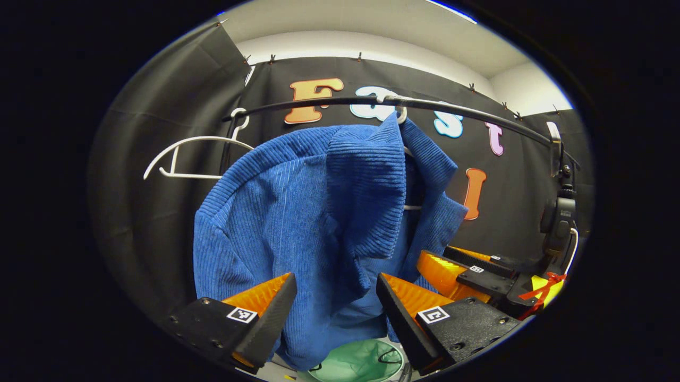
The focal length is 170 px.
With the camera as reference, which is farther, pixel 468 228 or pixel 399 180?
pixel 468 228

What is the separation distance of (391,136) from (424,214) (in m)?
0.146

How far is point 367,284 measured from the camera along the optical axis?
0.150 metres

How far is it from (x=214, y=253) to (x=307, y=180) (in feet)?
0.369

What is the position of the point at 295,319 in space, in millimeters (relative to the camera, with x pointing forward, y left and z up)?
(139, 52, -164)

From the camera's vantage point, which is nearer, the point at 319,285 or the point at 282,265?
the point at 282,265

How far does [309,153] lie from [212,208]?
0.104m

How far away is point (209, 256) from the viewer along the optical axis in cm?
10.1

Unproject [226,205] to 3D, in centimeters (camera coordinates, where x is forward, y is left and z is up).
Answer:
(11.9, 9.5, -1.1)

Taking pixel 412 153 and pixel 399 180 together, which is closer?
pixel 399 180

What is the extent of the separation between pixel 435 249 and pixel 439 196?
78 mm

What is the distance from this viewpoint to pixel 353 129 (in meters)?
0.169

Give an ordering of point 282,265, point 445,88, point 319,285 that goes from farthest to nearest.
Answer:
point 445,88 > point 319,285 > point 282,265

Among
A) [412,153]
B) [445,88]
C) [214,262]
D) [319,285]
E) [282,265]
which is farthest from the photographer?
[445,88]

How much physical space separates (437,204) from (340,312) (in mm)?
293

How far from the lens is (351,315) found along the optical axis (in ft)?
0.875

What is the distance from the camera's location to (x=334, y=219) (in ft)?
0.553

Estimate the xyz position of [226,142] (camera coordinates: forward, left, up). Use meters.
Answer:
(0.303, 0.254, 0.130)

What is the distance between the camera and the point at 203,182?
0.551 m

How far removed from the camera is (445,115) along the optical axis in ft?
2.106

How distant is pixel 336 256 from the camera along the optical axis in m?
0.185

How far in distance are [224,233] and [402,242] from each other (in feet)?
0.791

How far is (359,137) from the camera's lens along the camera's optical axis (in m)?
0.162
